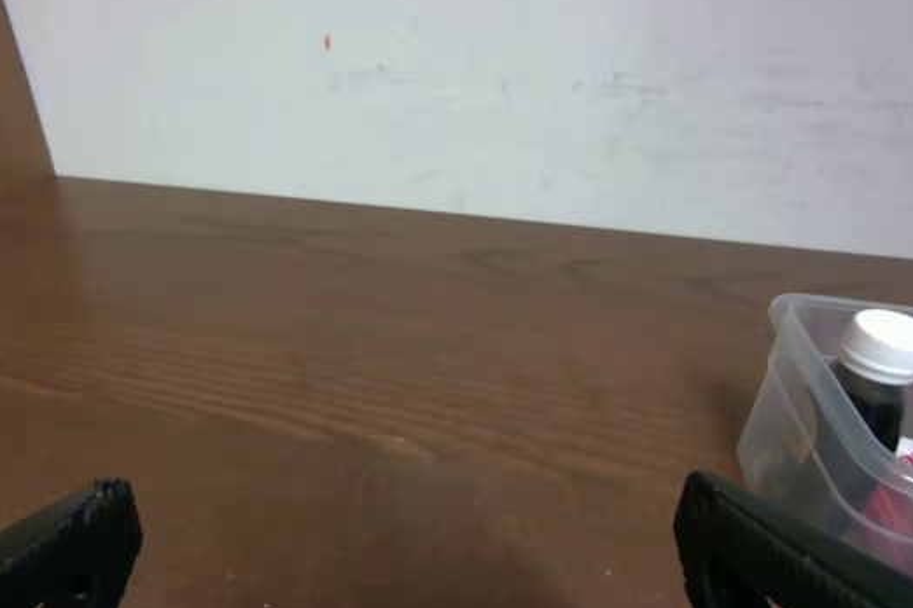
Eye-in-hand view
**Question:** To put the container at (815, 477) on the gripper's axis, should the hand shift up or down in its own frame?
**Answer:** down

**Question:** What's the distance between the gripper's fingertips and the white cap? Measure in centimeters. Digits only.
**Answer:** 25.6

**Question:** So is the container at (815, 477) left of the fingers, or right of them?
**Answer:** right

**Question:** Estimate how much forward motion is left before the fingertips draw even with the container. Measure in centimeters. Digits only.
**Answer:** 11.3

